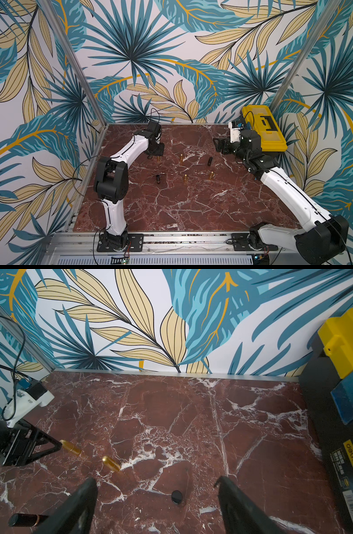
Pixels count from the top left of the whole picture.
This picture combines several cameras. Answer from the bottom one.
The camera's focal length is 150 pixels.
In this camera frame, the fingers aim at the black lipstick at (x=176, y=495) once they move down.
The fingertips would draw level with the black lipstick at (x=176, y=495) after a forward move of 10 cm.
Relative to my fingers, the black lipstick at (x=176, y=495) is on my right.
